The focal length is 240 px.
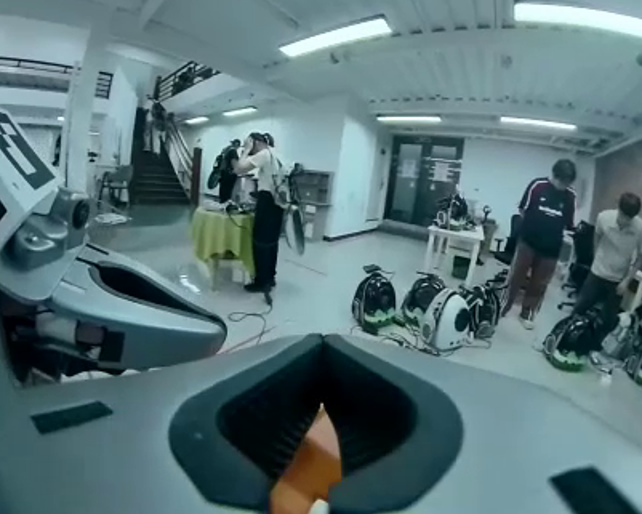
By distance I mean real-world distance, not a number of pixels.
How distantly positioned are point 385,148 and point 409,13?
11.538ft

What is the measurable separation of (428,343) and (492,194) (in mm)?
4212

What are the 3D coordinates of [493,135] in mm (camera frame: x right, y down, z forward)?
(3568, -2369, 3903)

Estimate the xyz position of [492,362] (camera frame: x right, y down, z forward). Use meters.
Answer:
(1.261, 0.830, 1.558)

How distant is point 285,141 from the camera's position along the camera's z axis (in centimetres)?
472.3

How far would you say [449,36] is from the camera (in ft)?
5.60

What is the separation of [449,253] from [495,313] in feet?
8.52

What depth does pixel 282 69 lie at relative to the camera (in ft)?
10.11

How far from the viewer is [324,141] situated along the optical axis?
433.1 centimetres

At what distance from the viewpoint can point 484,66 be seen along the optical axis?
7.159 feet

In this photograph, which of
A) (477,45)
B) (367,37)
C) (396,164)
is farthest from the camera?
(396,164)

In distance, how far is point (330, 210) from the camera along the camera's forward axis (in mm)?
4552

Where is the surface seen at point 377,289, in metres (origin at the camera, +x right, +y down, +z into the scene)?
(0.451, 0.264, 1.944)

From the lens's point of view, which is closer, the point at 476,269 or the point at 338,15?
the point at 338,15

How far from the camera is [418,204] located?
5.06 meters

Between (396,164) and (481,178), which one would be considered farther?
(396,164)

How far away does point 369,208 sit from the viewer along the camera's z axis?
541.2 cm

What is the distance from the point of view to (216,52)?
2652 mm

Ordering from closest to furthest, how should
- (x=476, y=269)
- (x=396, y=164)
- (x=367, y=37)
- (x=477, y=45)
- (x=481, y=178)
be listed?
(x=477, y=45) < (x=367, y=37) < (x=476, y=269) < (x=481, y=178) < (x=396, y=164)

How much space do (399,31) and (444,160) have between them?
3.22m

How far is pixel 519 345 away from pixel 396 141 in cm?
489.8

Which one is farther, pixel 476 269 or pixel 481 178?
pixel 481 178

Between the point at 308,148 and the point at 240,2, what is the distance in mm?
2980
